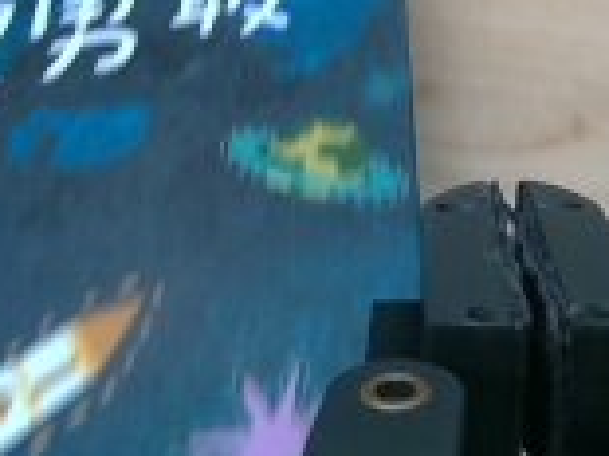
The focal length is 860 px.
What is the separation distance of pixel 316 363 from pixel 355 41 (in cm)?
7.4

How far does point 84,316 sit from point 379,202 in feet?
0.136

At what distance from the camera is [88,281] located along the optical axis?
12.2 cm

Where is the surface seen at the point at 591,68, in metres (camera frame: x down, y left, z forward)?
(-0.034, -0.062, 0.177)

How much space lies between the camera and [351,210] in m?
0.120

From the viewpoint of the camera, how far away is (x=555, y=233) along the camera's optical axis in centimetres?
8.6

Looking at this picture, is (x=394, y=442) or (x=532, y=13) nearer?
(x=394, y=442)

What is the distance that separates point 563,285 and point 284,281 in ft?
0.145

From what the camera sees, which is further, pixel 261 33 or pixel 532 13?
pixel 532 13

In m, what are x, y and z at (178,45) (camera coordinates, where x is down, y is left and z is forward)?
(-0.035, 0.023, 0.165)

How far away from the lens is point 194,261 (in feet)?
0.393

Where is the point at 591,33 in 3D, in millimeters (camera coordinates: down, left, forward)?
(-43, -64, 182)

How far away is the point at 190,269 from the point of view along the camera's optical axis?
119mm

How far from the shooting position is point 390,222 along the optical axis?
11.6 cm

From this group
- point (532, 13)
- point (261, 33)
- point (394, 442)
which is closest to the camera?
point (394, 442)

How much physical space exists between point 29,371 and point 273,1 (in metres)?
0.087

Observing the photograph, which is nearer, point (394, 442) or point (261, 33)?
point (394, 442)

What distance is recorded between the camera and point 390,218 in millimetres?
117

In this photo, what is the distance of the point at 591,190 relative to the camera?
0.529ft

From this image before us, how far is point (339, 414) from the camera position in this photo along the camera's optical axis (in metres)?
0.067

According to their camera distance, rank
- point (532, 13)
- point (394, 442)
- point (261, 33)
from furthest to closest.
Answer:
point (532, 13) > point (261, 33) > point (394, 442)

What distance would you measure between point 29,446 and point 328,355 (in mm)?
35
